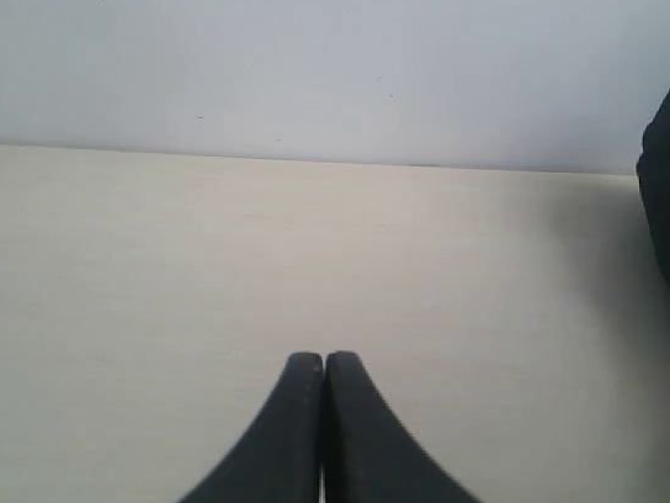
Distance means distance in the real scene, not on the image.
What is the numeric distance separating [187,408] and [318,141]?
401mm

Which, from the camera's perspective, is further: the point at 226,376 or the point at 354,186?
the point at 354,186

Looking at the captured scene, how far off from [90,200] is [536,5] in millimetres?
487

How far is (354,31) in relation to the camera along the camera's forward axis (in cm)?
63.1

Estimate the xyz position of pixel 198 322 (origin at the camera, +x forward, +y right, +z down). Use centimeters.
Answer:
(44.4, -9.9, 5.2)

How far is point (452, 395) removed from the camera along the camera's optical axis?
400 millimetres

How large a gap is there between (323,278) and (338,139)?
0.249 metres

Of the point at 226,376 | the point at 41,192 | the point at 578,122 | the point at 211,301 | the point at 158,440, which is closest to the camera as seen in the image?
the point at 158,440

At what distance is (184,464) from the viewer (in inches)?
13.41

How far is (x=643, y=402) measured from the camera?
16.01 inches

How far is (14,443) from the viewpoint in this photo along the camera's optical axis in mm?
345

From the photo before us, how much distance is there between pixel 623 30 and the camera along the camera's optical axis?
0.630 meters

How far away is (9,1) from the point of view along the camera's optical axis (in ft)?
2.010

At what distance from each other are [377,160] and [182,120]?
230mm

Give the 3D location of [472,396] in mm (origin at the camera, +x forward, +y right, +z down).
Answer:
(400, 89, 93)

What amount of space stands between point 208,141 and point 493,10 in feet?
1.115

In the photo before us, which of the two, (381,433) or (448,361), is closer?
(381,433)

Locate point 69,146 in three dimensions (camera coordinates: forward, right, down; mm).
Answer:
(700, -309, -123)

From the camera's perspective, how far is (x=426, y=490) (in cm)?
7.3

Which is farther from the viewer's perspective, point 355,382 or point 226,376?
point 226,376

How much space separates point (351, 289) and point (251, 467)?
41.4 centimetres

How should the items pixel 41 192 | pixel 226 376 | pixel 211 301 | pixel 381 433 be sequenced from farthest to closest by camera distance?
pixel 41 192
pixel 211 301
pixel 226 376
pixel 381 433

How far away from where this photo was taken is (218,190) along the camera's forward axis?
24.55 inches
